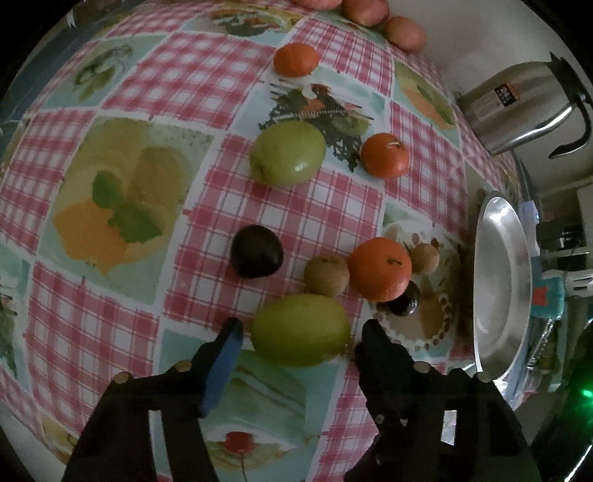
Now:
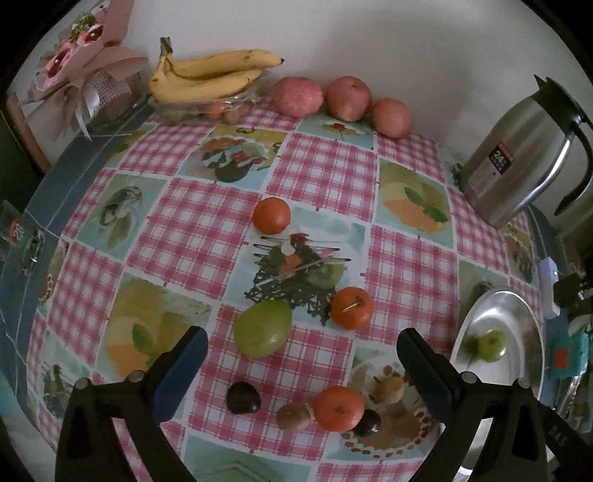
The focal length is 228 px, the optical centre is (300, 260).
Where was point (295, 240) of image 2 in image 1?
[316, 88]
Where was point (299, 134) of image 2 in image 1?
[315, 19]
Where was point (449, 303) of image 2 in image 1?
[459, 192]
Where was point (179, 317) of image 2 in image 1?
[166, 151]
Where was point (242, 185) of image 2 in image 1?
[257, 40]
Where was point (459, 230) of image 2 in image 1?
[463, 137]
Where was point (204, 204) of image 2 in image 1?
[211, 50]
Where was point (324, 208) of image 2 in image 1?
[344, 72]
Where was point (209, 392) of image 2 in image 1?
[200, 252]
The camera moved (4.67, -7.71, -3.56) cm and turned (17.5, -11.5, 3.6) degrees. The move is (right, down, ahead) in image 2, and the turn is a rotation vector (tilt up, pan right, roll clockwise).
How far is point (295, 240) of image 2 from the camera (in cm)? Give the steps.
Same point in image 1: (316, 88)
Lens distortion: too large to triangulate
Estimated depth ≈ 22.3 cm
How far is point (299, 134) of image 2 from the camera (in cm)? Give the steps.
Same point in image 1: (315, 19)
Lens distortion: too large to triangulate
Estimated depth ≈ 28.6 cm
